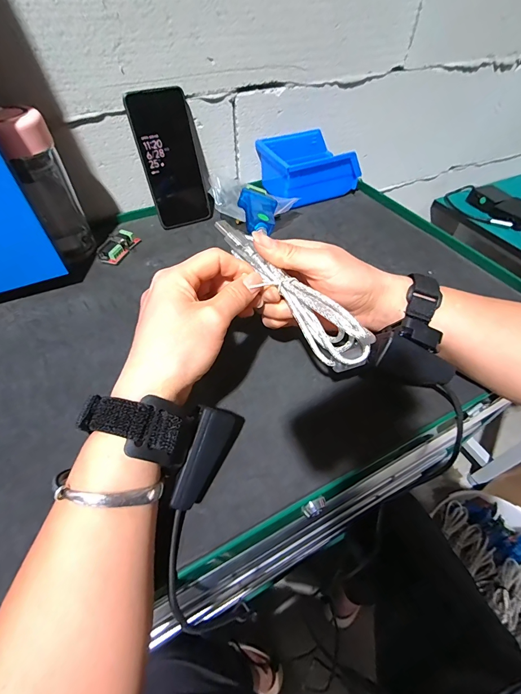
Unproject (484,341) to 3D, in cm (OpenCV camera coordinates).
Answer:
(18.2, -0.5, 26.8)

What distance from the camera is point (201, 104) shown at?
44.9 cm

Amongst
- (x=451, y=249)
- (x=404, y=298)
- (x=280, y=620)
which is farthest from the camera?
(x=280, y=620)

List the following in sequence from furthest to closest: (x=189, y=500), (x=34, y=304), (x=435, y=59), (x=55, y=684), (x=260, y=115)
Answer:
1. (x=435, y=59)
2. (x=260, y=115)
3. (x=34, y=304)
4. (x=189, y=500)
5. (x=55, y=684)

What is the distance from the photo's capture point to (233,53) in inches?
16.82

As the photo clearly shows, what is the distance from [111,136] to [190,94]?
0.118m

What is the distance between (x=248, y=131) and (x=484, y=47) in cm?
50.4

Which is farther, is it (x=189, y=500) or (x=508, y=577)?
(x=508, y=577)

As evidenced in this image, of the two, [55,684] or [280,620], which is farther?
[280,620]

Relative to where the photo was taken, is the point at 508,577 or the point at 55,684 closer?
the point at 55,684

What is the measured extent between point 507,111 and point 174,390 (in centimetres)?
96.4

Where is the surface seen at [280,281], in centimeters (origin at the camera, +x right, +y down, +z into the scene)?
(1.5, -5.1, 25.4)

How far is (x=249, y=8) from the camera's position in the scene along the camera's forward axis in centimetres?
40.5

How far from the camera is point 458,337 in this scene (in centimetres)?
27.4

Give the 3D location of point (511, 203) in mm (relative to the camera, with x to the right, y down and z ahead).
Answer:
(557, -319, 731)

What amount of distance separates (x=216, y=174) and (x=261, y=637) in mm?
1096

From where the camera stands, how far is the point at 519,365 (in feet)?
0.870

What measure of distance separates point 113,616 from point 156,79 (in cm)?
53.2

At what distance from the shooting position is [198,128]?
47.0 cm

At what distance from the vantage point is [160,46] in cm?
39.1

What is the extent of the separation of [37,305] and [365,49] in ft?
1.934

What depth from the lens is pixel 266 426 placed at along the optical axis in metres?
0.284

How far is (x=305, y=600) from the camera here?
0.912 m
